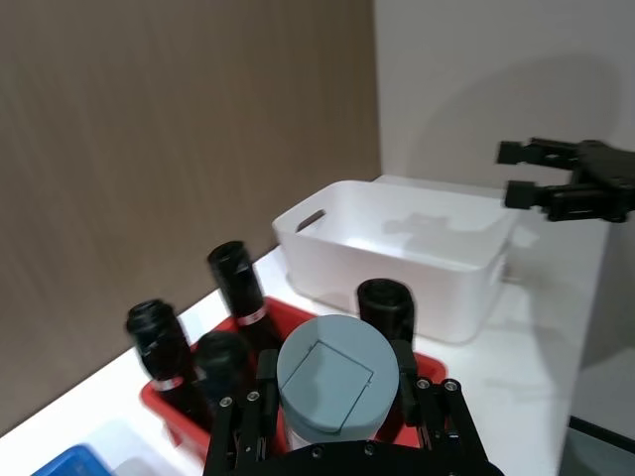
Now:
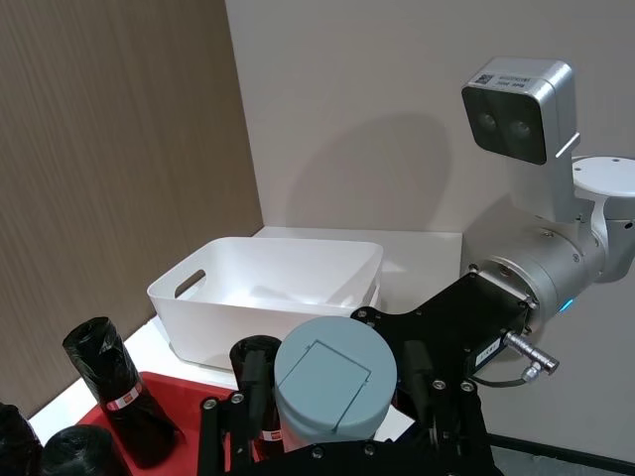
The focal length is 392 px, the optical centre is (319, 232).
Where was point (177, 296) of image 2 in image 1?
[298, 231]
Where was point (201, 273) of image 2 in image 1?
[322, 212]
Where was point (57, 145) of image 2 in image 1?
[206, 77]
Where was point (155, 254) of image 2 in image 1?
[280, 190]
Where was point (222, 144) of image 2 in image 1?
[352, 84]
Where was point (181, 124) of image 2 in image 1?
[315, 61]
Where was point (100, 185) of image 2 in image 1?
[239, 119]
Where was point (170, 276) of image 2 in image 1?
[293, 212]
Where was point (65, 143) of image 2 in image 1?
[213, 76]
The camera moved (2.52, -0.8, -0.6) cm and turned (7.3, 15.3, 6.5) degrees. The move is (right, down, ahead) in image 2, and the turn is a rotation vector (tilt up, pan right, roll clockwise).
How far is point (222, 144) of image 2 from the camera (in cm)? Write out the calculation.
In image 1: (352, 84)
Lens distortion: small
Corrected for the turn = (352, 84) rotated by (-7.3, -15.3, -6.5) degrees = (233, 140)
Disparity in x = 233 − 222 = 11 px
Pixels from centre = 233 − 319 = -86 px
Depth = (focal length × move right − pixels from centre × move ahead) / disparity = (392 × 2.52 − (-86) × (-0.6)) / 11 = (987.84 − 51.6) / 11 = 936.24 / 11 = 85.1 cm
